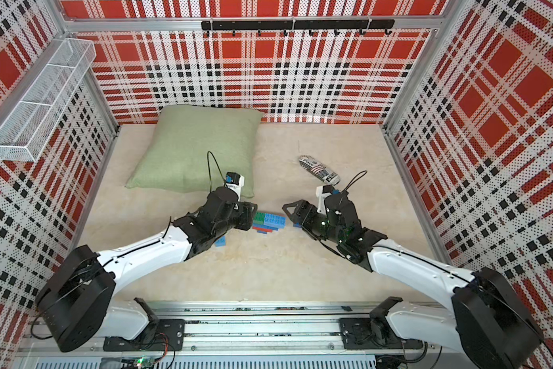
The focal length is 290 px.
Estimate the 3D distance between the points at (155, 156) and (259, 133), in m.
0.419
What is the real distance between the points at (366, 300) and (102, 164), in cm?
104.2
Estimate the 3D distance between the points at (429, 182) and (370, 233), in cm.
53.8
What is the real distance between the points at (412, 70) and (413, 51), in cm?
7.6
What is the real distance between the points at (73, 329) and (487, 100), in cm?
105.0
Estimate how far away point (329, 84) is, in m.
1.143
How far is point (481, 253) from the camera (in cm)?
80.7
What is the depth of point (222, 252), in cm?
89.4
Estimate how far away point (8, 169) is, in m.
0.711
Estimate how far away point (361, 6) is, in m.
0.895
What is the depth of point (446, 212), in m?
0.941
